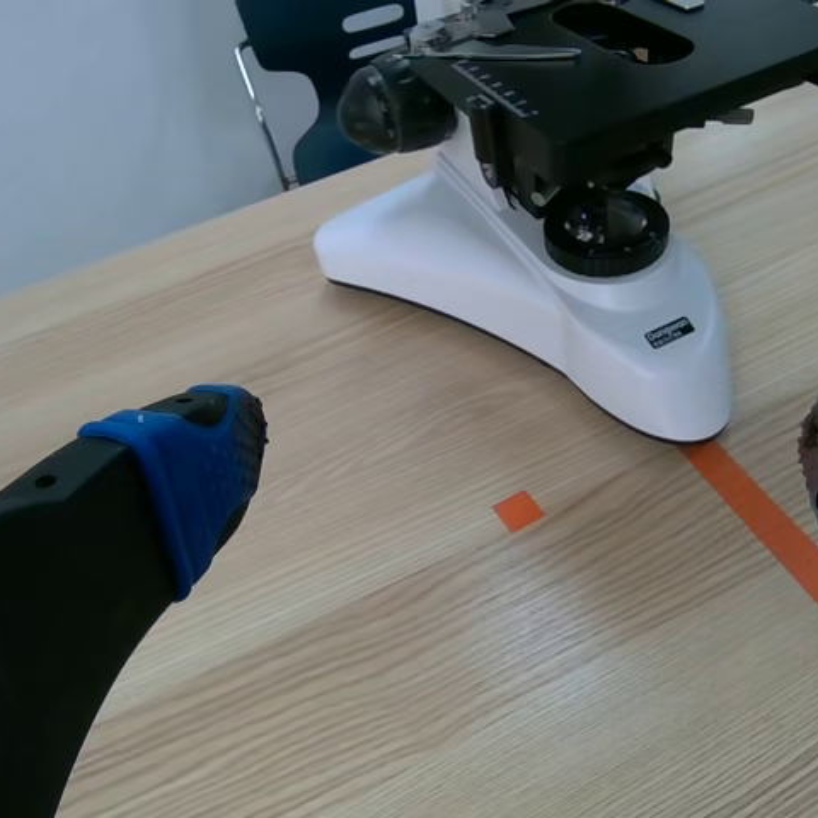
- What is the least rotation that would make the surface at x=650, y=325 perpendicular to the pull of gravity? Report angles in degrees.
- 15 degrees.
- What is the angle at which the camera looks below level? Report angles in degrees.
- 47 degrees.
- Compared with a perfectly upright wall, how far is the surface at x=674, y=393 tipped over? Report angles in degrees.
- 26 degrees.
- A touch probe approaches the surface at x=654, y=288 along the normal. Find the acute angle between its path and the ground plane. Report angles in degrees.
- 40 degrees.
